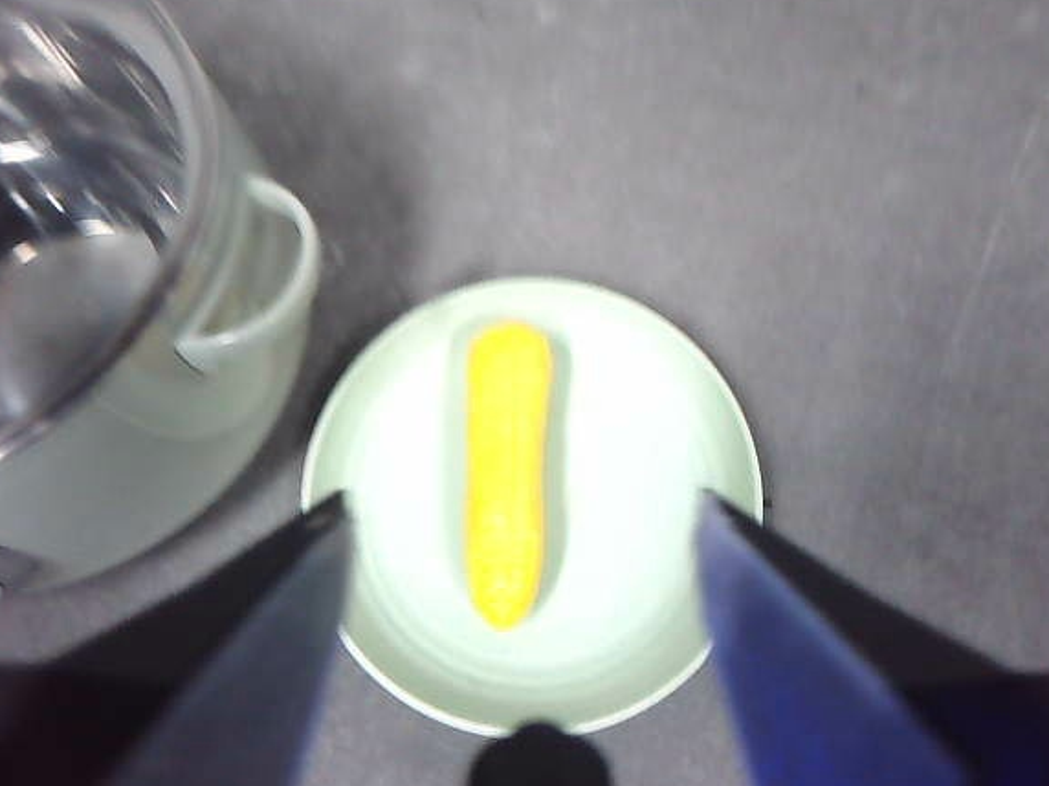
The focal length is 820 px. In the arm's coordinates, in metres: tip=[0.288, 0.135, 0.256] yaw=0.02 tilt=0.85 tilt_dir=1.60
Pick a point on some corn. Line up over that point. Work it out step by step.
Corn: pixel (508, 367)
Spot straight below the gripper: (524, 679)
Error right in the image ≈ -0.008 m
Error up in the image ≈ 0.125 m
Image right, in the arm's axes = (cos(yaw), sin(yaw)) = (cos(0.02), sin(0.02)) = (1.000, 0.020)
Image up, in the arm's axes = (-sin(yaw), cos(yaw)) = (-0.020, 1.000)
Move = error right × image right + error up × image up = -0.008 × (1.000, 0.020) + 0.125 × (-0.020, 1.000) = (-0.011, 0.125) m
Target = tip + move = (0.288, 0.135) + (-0.011, 0.125) = (0.277, 0.260) m
Distance to move = √((-0.011)² + 0.125²) = 0.125 m
Lined up before moving (within 0.02 m)? 0.125 ≥ 0.02, so no
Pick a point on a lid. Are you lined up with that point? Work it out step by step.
Lid: pixel (65, 96)
Spot straight below the gripper: (524, 679)
Error right in the image ≈ -0.213 m
Error up in the image ≈ 0.241 m
Image right, in the arm's axes = (cos(yaw), sin(yaw)) = (cos(0.02), sin(0.02)) = (1.000, 0.020)
Image up, in the arm's axes = (-sin(yaw), cos(yaw)) = (-0.020, 1.000)
Move = error right × image right + error up × image up = -0.213 × (1.000, 0.020) + 0.241 × (-0.020, 1.000) = (-0.218, 0.237) m
Target = tip + move = (0.288, 0.135) + (-0.218, 0.237) = (0.070, 0.372) m
Distance to move = √((-0.218)² + 0.237²) = 0.322 m
Lined up (within 0.02 m)? 0.322 ≥ 0.02, so no
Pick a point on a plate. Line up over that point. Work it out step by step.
Plate: pixel (648, 427)
Spot straight below the gripper: (524, 679)
Error right in the image ≈ 0.057 m
Error up in the image ≈ 0.110 m
Image right, in the arm's axes = (cos(yaw), sin(yaw)) = (cos(0.02), sin(0.02)) = (1.000, 0.020)
Image up, in the arm's axes = (-sin(yaw), cos(yaw)) = (-0.020, 1.000)
Move = error right × image right + error up × image up = 0.057 × (1.000, 0.020) + 0.110 × (-0.020, 1.000) = (0.055, 0.111) m
Target = tip + move = (0.288, 0.135) + (0.055, 0.111) = (0.343, 0.246) m
Distance to move = √(0.055² + 0.111²) = 0.124 m
Lined up before moving (within 0.02 m)? 0.124 ≥ 0.02, so no
